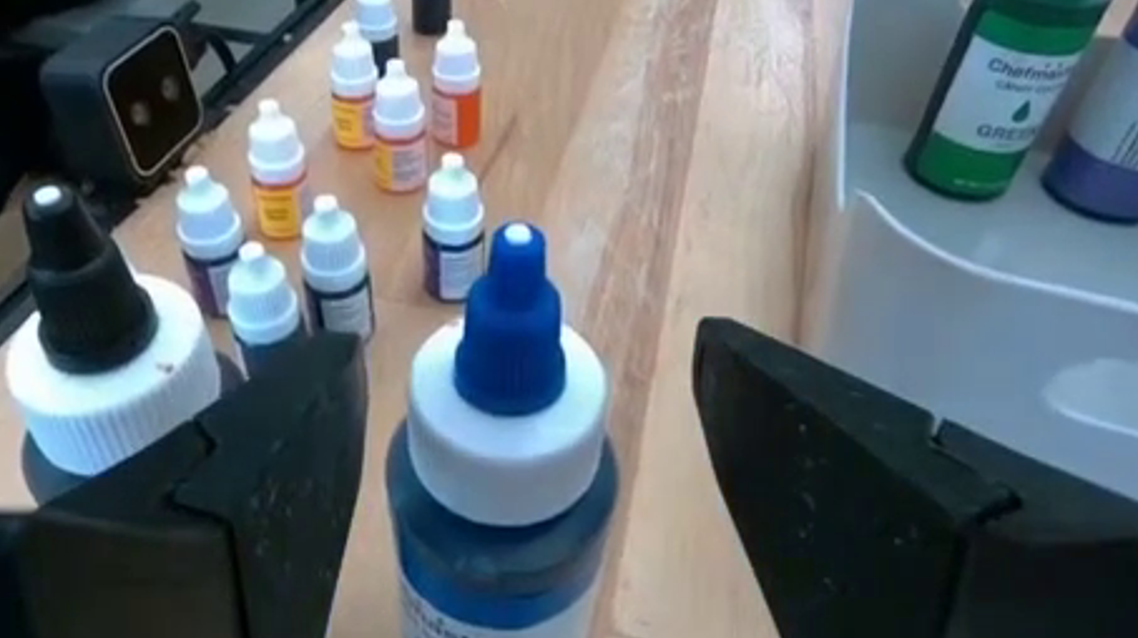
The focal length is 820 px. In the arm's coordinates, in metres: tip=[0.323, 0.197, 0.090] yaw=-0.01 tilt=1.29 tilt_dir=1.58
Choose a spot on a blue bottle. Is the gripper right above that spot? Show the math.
Blue bottle: pixel (498, 445)
Going straight down, the gripper lands at: (534, 348)
Gap right in the picture ≈ -0.005 m
Gap up in the picture ≈ -0.013 m
Picture right, in the arm's axes = (cos(yaw), sin(yaw)) = (cos(-0.01), sin(-0.01)) = (1.000, -0.010)
Picture up, in the arm's axes = (-sin(yaw), cos(yaw)) = (0.010, 1.000)
Move = gap right × picture right + gap up × picture up = -0.005 × (1.000, -0.010) + (-0.013) × (0.010, 1.000) = (-0.005, -0.013) m
New position = tip + move = (0.323, 0.197) + (-0.005, -0.013) = (0.318, 0.184) m
Distance to move = √((-0.005)² + (-0.013)²) = 0.014 m
Lined up (within 0.02 m)? 0.014 < 0.02, so yes
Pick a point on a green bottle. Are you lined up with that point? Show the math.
Green bottle: pixel (1021, 31)
Going straight down, the gripper lands at: (534, 348)
Gap right in the picture ≈ 0.159 m
Gap up in the picture ≈ 0.153 m
Picture right, in the arm's axes = (cos(yaw), sin(yaw)) = (cos(-0.01), sin(-0.01)) = (1.000, -0.010)
Picture up, in the arm's axes = (-sin(yaw), cos(yaw)) = (0.010, 1.000)
Move = gap right × picture right + gap up × picture up = 0.159 × (1.000, -0.010) + 0.153 × (0.010, 1.000) = (0.161, 0.151) m
New position = tip + move = (0.323, 0.197) + (0.161, 0.151) = (0.484, 0.348) m
Distance to move = √(0.161² + 0.151²) = 0.221 m
Lined up (within 0.02 m)? 0.221 ≥ 0.02, so no
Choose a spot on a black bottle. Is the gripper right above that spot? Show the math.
Black bottle: pixel (99, 357)
Going straight down, the gripper lands at: (534, 348)
Gap right in the picture ≈ -0.058 m
Gap up in the picture ≈ -0.002 m
Picture right, in the arm's axes = (cos(yaw), sin(yaw)) = (cos(-0.01), sin(-0.01)) = (1.000, -0.010)
Picture up, in the arm's axes = (-sin(yaw), cos(yaw)) = (0.010, 1.000)
Move = gap right × picture right + gap up × picture up = -0.058 × (1.000, -0.010) + (-0.002) × (0.010, 1.000) = (-0.058, -0.001) m
New position = tip + move = (0.323, 0.197) + (-0.058, -0.001) = (0.265, 0.196) m
Distance to move = √((-0.058)² + (-0.001)²) = 0.058 m
Lined up (within 0.02 m)? 0.058 ≥ 0.02, so no
